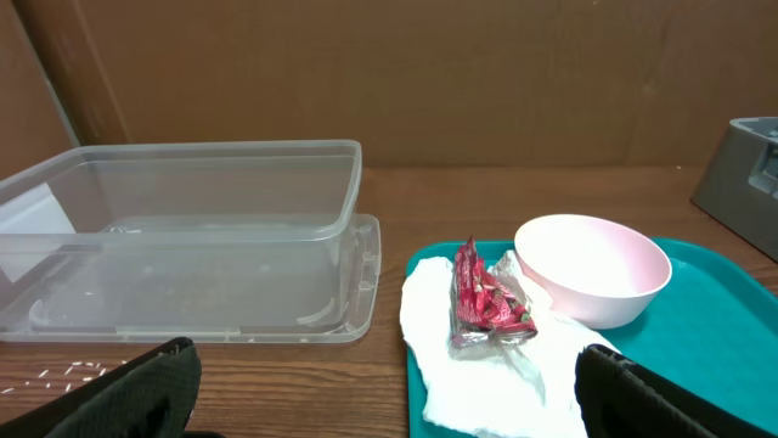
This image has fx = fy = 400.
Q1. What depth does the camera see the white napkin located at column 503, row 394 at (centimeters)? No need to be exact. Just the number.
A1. 25

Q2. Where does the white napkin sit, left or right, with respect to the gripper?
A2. right

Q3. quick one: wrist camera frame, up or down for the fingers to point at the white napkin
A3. down

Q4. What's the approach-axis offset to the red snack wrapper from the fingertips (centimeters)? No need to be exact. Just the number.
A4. 17

